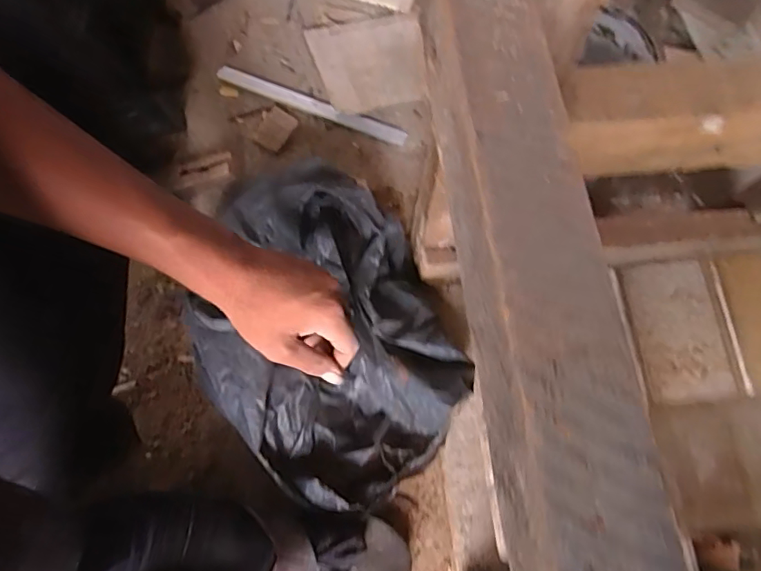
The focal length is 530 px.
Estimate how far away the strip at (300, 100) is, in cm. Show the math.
Endpoints: (216, 71), (406, 140)
True size ≈ 24.3 cm
Size in pixels = sqrt((406 - 216)^2 + (140 - 71)^2) = 202 px
Depth = focal length * true size / size in pixels = 530 * 24.3 / 202 = 63.8 cm
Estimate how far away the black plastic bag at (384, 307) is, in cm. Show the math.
Endpoints: (234, 185), (393, 492)
True size ≈ 32.4 cm
Size in pixels = sqrt((393 - 234)^2 + (492 - 185)^2) = 346 px
Depth = focal length * true size / size in pixels = 530 * 32.4 / 346 = 49.6 cm
